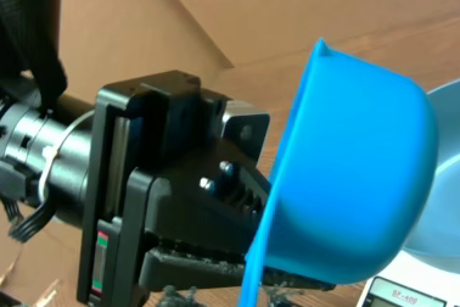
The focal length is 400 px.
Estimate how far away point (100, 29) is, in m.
0.891
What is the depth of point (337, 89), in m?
0.111
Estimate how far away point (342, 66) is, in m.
0.117
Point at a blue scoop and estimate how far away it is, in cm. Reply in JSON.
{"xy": [355, 156], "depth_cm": 10.7}
